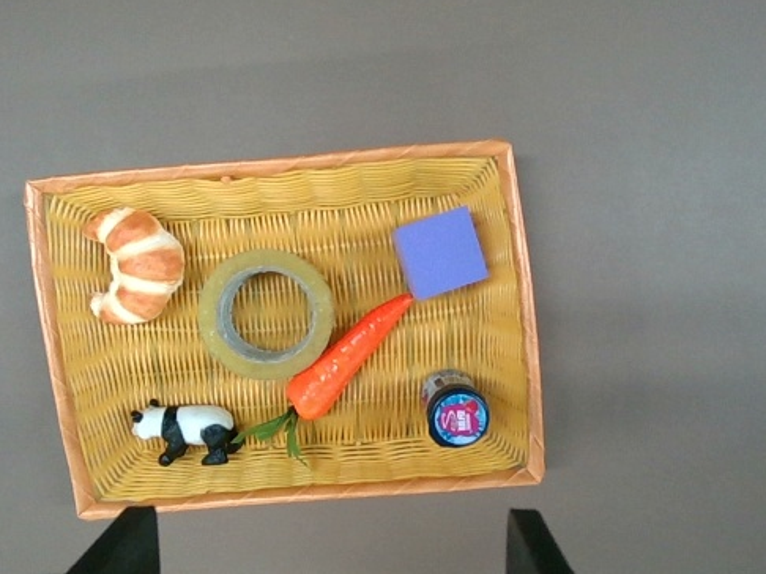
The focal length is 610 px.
Is the tray at (286, 161) still farther away than 200mm along the line the tool tip is pointing? Yes or no?
Answer: Yes.
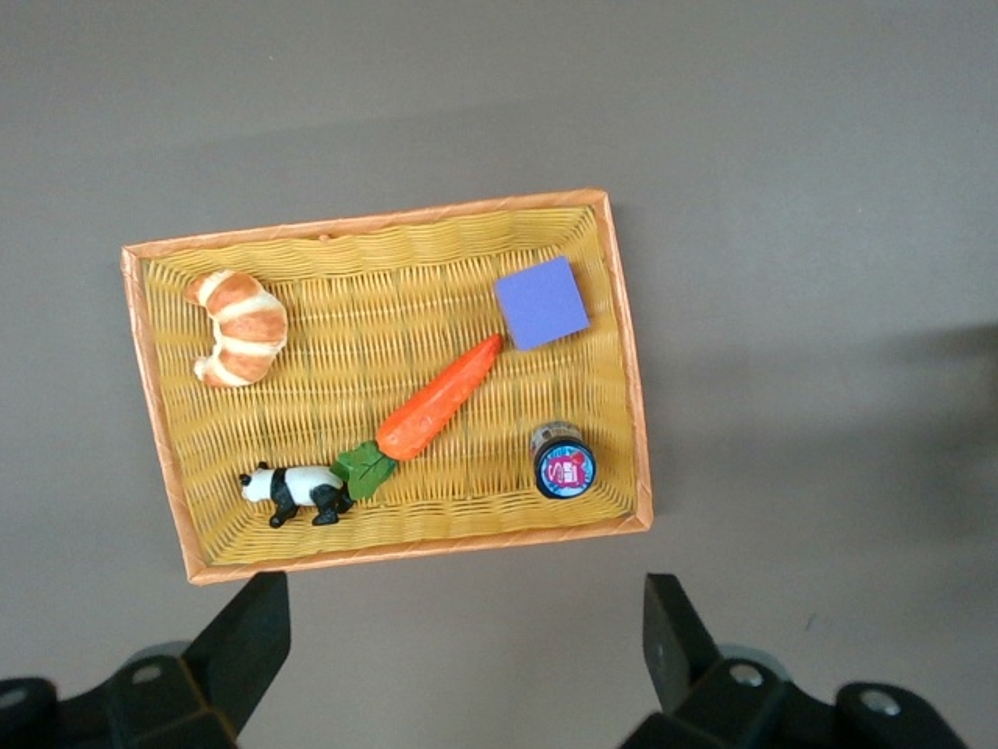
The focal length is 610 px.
Is the tray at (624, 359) still farther away than 100mm along the line the tool tip is pointing? Yes or no?
Answer: Yes.
